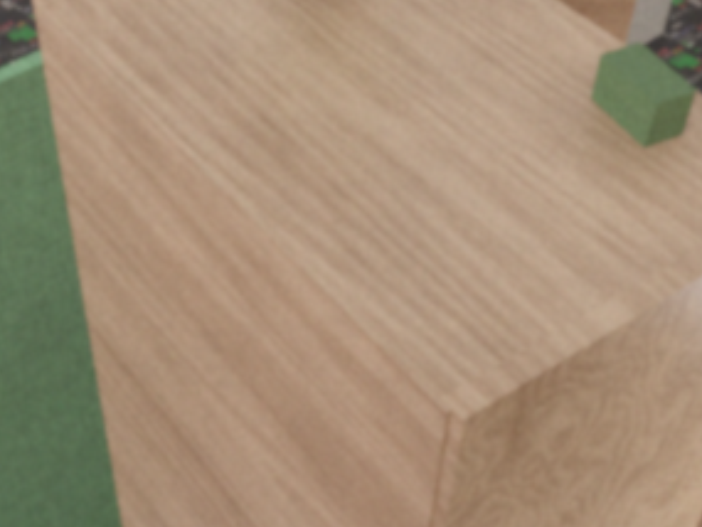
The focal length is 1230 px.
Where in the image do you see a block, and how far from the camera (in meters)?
(641, 94), 0.690 meters

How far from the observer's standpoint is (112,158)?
30.94 inches

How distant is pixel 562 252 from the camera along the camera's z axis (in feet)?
2.103

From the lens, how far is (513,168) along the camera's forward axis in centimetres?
68.7

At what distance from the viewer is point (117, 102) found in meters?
0.737
